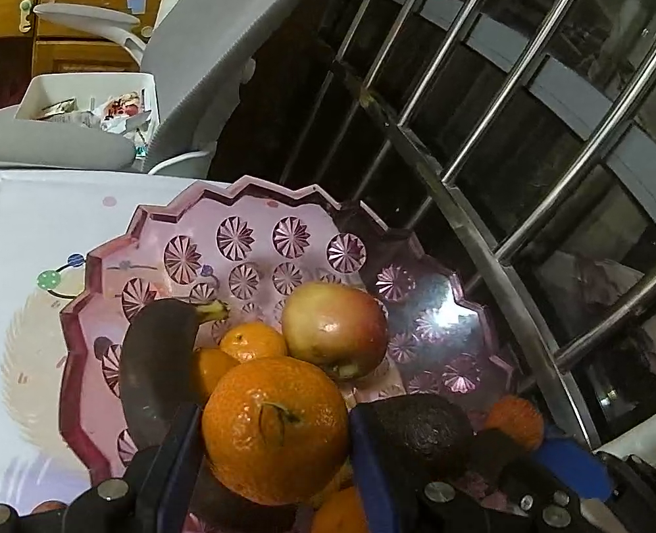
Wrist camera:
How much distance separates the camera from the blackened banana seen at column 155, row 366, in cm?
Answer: 15.8 centimeters
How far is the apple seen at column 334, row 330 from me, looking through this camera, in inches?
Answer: 9.0 inches
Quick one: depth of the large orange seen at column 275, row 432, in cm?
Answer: 9.4 centimeters
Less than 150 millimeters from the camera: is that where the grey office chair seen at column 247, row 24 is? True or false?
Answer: false
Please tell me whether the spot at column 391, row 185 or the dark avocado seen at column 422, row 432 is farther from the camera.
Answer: the spot at column 391, row 185
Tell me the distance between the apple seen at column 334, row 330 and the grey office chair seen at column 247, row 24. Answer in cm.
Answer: 31.7 centimeters
